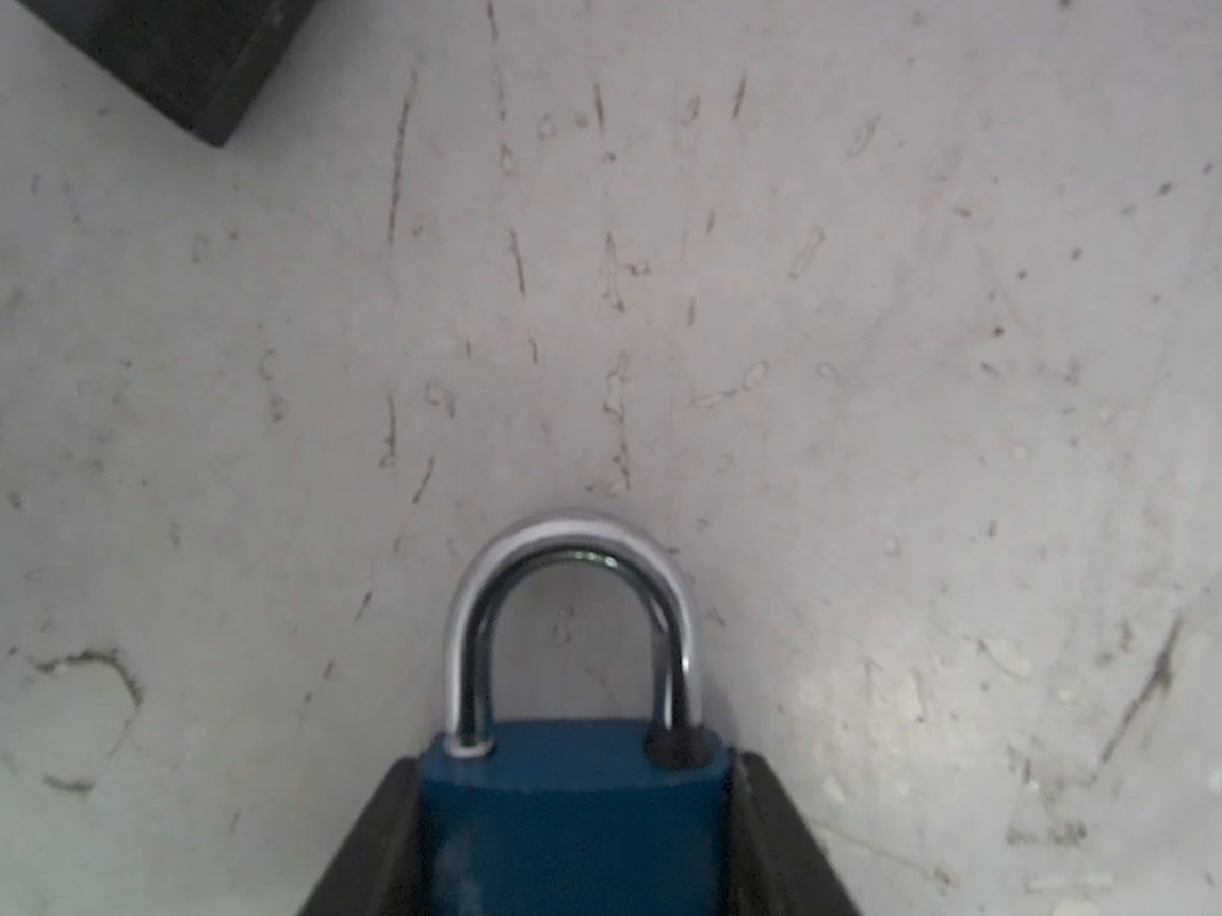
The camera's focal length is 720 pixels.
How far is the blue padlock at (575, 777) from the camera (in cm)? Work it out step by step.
Real size ≈ 3.5 cm
Edge pixels: (421, 777), (728, 777)
Apparent size = 728 - 421 = 307 px
Depth = focal length × real size / apparent size = 720 × 3.5 / 307 = 8.2 cm
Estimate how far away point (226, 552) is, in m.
0.096
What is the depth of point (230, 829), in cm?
10.0
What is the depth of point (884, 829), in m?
0.097
